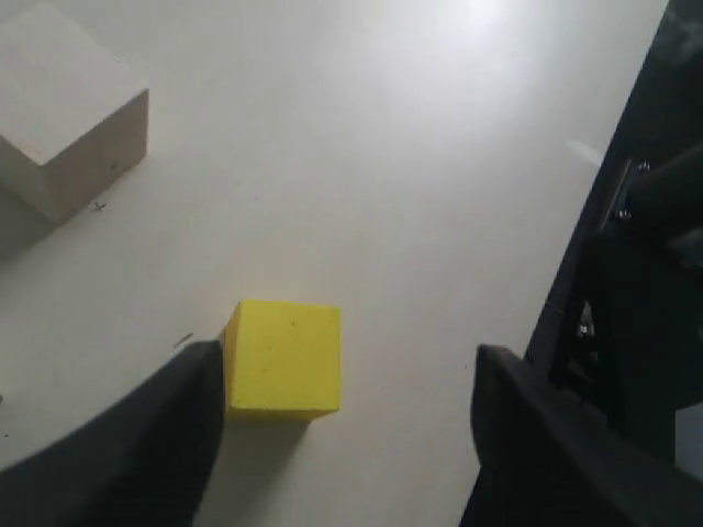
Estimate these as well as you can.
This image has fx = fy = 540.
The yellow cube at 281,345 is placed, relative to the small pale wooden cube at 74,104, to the right in this shot.
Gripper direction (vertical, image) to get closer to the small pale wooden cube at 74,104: up.
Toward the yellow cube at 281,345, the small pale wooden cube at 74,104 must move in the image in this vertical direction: down.
